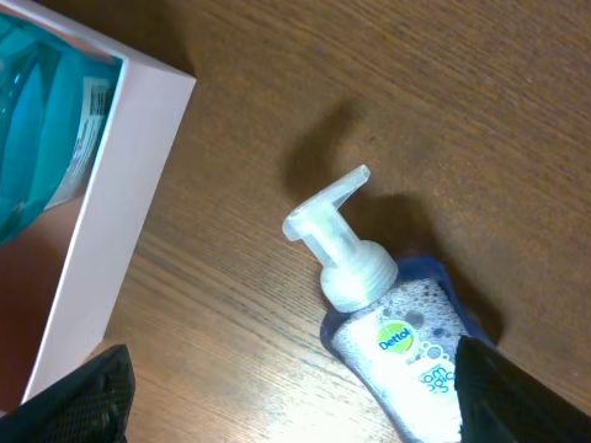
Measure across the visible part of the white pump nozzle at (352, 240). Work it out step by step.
Real size ≈ 6.3 cm
Endpoints: (320, 192), (386, 291)
Size in the image = √((386 - 320)² + (291 - 192)²) = 119 px
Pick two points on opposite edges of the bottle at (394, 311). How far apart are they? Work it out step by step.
Real size ≈ 7.6 cm
Endpoints: (336, 356), (445, 273)
Size in the image = √((445 - 336)² + (356 - 273)²) = 137 px
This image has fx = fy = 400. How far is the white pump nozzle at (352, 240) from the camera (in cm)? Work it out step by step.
Distance from the camera = focal length · real size / size in the image = 400 · 6.3 / 119 = 21.2 cm
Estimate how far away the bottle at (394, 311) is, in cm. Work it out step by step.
Distance from the camera = focal length · real size / size in the image = 400 · 7.6 / 137 = 22.2 cm
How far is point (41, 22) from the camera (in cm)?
14.1
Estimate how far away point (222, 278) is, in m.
0.260
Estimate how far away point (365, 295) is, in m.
0.210
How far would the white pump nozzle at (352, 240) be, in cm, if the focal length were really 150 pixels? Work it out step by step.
Distance from the camera = focal length · real size / size in the image = 150 · 6.3 / 119 = 7.9 cm
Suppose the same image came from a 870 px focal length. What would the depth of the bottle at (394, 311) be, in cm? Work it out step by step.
Distance from the camera = focal length · real size / size in the image = 870 · 7.6 / 137 = 48.3 cm
